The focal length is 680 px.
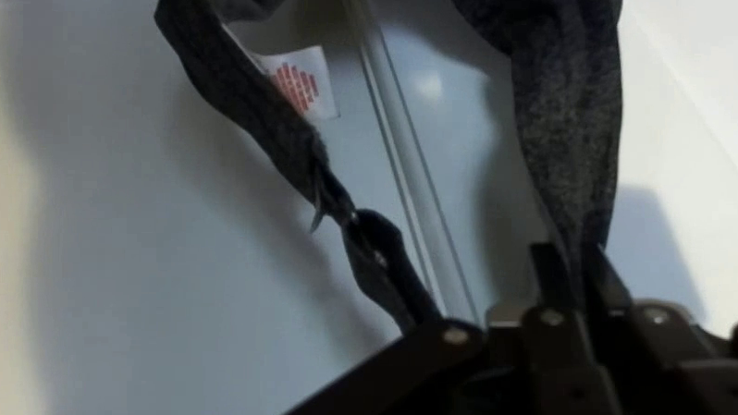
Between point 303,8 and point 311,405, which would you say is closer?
point 311,405

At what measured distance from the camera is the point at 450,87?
10.59 inches

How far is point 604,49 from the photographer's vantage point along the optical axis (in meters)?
0.20

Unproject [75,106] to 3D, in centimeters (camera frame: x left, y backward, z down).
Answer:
(13.1, -32.2, -4.5)

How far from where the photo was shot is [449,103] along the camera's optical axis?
0.27m

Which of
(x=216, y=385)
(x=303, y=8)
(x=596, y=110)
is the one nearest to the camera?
(x=596, y=110)

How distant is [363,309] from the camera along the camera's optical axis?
0.815 ft

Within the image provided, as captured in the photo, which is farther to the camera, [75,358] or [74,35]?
[74,35]

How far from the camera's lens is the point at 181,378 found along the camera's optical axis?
0.25 meters

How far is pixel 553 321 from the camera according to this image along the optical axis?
0.403ft

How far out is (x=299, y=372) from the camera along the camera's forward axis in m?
0.24

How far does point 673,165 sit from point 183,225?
7.68 inches

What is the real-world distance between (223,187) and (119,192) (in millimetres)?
45

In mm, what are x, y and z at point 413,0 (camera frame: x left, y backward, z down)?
(-19, -288, -88)

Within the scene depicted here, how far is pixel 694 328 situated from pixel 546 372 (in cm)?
3.7

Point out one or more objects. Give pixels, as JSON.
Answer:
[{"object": "hat", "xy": [567, 62]}]

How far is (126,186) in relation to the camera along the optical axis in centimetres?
29.5

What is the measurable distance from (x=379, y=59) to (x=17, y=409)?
7.46 inches
